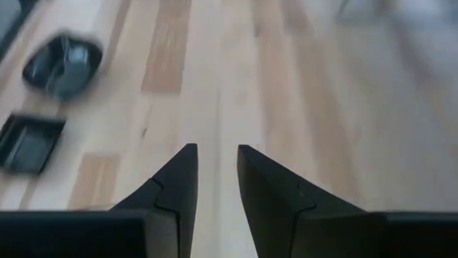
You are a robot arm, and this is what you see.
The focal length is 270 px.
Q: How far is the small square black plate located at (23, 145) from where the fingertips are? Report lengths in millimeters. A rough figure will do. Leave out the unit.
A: 240
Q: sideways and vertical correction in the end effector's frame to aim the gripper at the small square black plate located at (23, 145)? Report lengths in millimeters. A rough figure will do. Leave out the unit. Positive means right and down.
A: (-179, 72)
